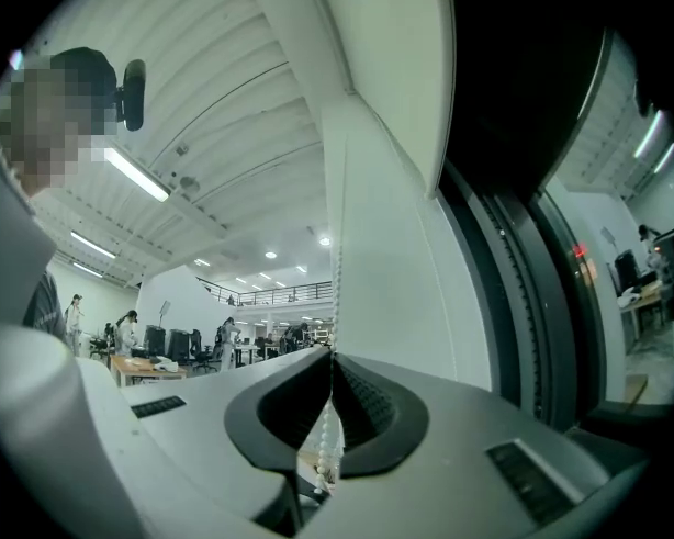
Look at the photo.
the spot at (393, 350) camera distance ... 230 mm
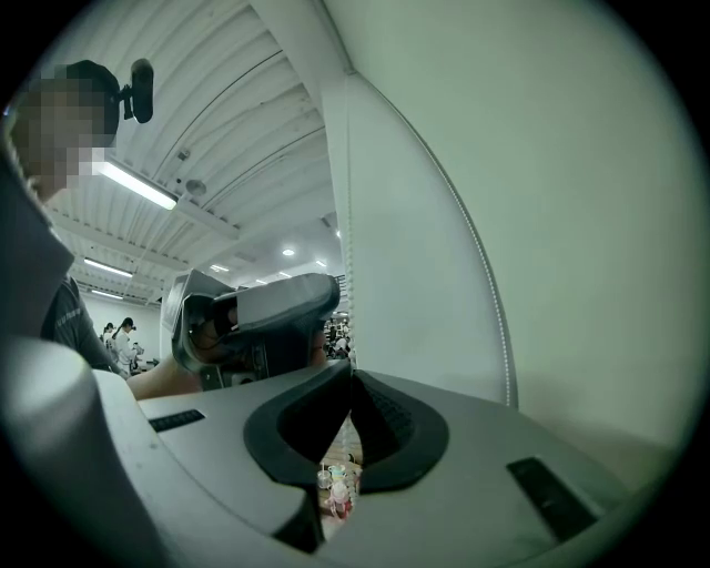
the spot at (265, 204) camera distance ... 1717 mm
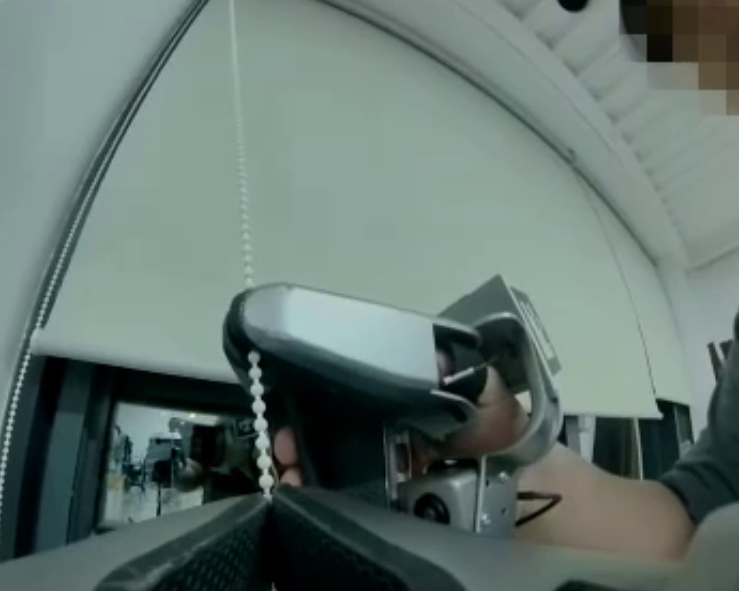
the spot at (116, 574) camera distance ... 33 mm
